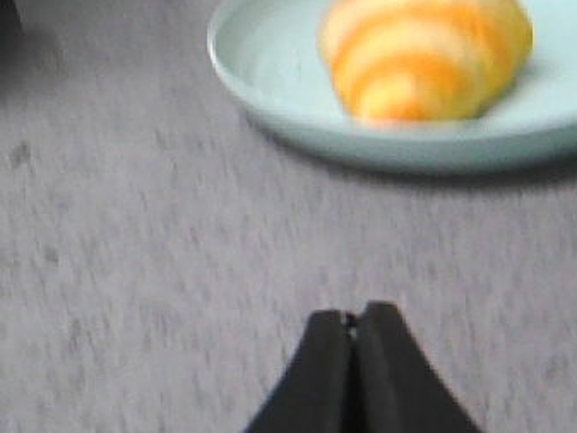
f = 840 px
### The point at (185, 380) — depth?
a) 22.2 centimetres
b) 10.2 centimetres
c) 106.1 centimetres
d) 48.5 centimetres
a) 22.2 centimetres

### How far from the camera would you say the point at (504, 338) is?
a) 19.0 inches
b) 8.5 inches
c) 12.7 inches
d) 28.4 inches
b) 8.5 inches

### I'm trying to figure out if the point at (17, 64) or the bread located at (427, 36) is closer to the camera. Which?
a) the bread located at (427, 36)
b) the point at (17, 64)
a) the bread located at (427, 36)

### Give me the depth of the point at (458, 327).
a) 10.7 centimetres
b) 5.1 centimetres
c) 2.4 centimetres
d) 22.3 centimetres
d) 22.3 centimetres

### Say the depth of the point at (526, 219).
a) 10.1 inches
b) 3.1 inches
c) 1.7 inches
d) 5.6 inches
a) 10.1 inches

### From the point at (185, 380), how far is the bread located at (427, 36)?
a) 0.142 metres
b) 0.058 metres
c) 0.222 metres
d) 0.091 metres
a) 0.142 metres

